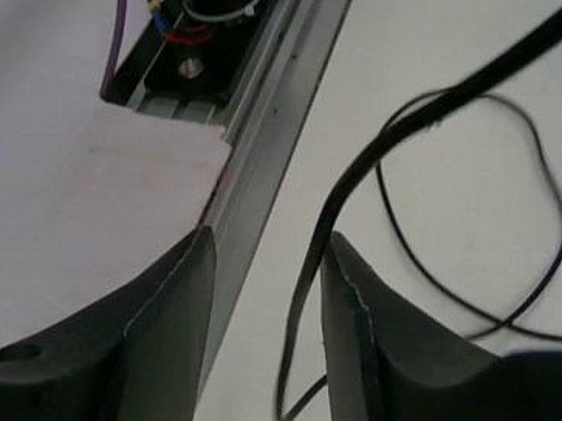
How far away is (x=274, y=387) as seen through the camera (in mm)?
318

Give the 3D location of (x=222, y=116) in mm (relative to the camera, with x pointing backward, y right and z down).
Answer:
(-438, -42, -68)

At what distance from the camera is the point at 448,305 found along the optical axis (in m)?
0.329

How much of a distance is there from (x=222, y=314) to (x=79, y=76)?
9.93 inches

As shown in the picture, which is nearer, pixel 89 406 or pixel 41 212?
pixel 89 406

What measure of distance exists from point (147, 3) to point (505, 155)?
0.335 metres

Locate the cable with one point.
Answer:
[330,209]

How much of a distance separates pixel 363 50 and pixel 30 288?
0.286 meters

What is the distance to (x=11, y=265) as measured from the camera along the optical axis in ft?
1.269

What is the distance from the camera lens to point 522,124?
1.286ft

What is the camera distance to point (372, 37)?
18.20 inches

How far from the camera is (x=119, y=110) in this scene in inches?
17.93

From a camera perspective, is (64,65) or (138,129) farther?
(64,65)

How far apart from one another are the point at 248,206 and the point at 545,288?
0.181 m

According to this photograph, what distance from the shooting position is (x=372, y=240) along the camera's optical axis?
1.180 ft

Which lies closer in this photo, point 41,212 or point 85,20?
point 41,212

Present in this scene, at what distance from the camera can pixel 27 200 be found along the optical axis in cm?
41.7

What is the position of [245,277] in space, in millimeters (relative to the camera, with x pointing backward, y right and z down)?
(-359, -21, 39)
